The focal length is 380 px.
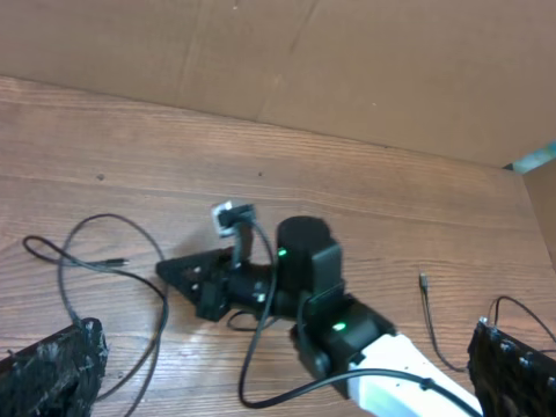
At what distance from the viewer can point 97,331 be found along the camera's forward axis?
0.308ft

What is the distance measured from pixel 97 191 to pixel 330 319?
39.4cm

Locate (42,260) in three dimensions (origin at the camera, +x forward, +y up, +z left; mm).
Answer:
(505, -68, 310)

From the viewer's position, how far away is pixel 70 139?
58.1 centimetres

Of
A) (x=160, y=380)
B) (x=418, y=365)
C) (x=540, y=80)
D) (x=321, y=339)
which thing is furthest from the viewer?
(x=540, y=80)

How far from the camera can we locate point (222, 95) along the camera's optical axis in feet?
2.146

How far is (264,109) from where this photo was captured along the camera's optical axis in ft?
2.269

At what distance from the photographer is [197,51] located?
1.856ft

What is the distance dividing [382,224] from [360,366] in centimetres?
44.0

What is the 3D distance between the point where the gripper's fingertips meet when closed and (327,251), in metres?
0.269

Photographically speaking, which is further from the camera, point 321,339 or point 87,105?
point 87,105

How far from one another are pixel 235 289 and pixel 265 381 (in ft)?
0.666

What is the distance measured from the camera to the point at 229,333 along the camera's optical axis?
0.553 metres

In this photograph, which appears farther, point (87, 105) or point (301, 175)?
point (301, 175)

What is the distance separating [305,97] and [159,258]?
368 millimetres

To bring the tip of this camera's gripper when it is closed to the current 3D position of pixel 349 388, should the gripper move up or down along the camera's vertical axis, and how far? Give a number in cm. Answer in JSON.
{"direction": "down", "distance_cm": 13.6}

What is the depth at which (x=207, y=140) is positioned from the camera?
66.7 cm

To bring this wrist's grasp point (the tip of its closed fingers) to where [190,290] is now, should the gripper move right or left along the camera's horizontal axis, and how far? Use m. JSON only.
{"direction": "left", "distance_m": 0.106}

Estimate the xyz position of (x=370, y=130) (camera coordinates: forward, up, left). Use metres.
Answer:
(0.769, 0.162, -0.190)

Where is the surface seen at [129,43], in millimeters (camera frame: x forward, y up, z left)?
(544, 236, 212)

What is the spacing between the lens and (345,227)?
70.1 centimetres

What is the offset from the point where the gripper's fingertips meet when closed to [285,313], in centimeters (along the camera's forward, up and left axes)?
(31.7, -8.1, -0.5)

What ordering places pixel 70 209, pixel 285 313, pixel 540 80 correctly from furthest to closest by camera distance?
1. pixel 540 80
2. pixel 70 209
3. pixel 285 313

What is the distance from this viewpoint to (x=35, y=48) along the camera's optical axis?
0.543m

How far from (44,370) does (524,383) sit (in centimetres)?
9.4

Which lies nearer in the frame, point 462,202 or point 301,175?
point 301,175

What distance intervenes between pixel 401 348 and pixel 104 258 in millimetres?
407
